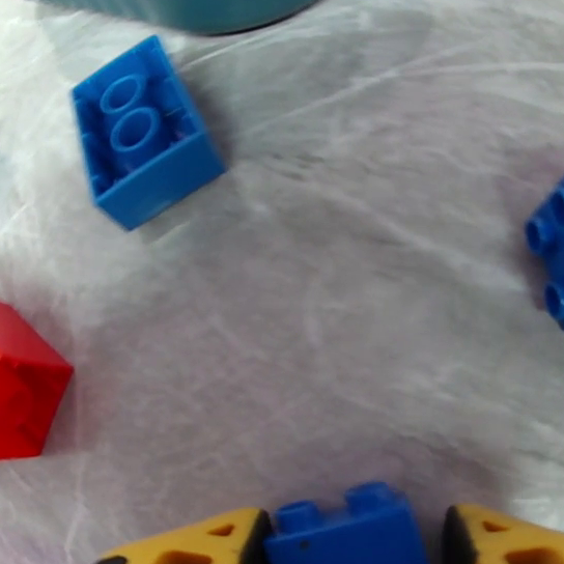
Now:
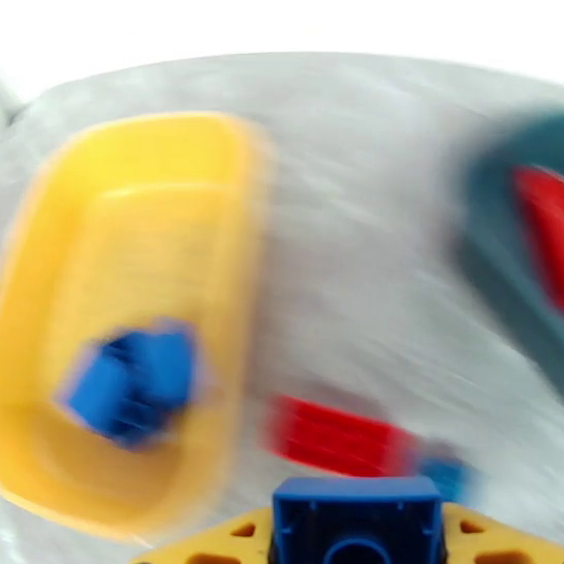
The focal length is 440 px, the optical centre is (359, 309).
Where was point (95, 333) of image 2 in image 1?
out of view
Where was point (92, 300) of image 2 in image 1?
out of view
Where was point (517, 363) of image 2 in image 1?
[68, 22]
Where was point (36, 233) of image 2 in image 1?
out of view
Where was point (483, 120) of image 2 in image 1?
out of view
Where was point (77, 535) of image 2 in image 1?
out of view
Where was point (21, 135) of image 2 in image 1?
out of view
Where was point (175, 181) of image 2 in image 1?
out of view
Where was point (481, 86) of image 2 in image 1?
out of view
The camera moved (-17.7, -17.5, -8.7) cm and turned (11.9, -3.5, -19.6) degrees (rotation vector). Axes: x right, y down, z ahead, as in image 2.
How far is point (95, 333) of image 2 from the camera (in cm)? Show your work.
In image 1: out of view, so can't triangulate
Depth ≈ 24.7 cm
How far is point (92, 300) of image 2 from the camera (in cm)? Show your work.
In image 1: out of view, so can't triangulate
Depth ≈ 25.6 cm
